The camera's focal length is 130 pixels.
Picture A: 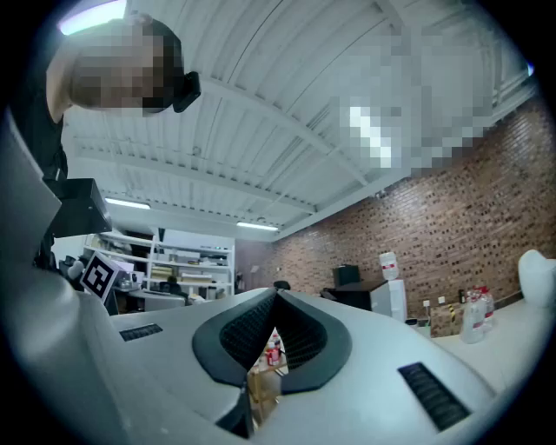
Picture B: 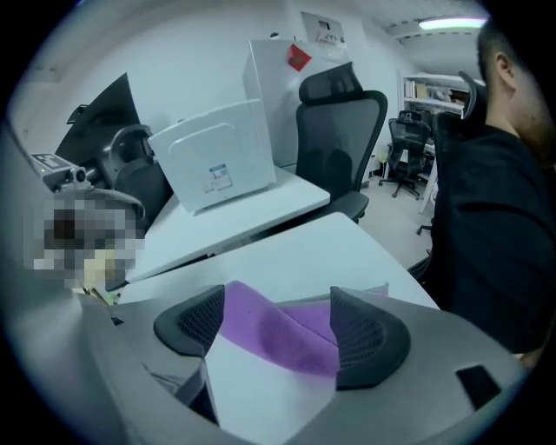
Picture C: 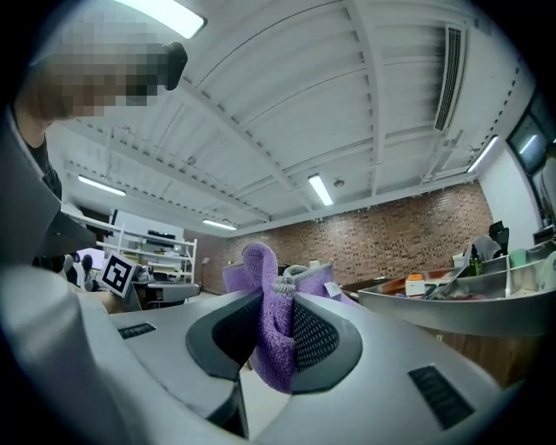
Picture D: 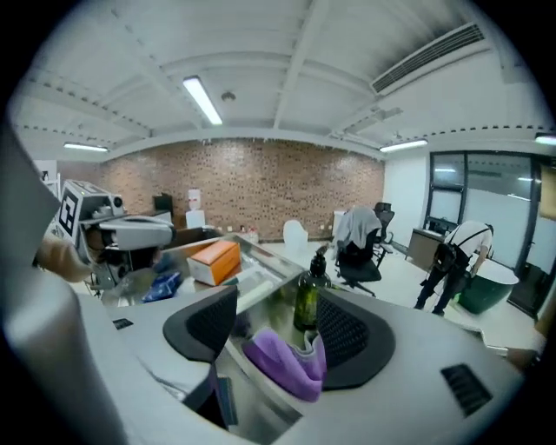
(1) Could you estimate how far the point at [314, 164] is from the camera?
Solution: About 4.24 m
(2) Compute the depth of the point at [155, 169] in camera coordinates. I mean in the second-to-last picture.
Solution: About 2.55 m
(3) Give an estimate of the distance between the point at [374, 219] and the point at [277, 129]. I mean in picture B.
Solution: About 2.05 m
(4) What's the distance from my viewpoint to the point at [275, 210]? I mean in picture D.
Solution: About 4.45 m
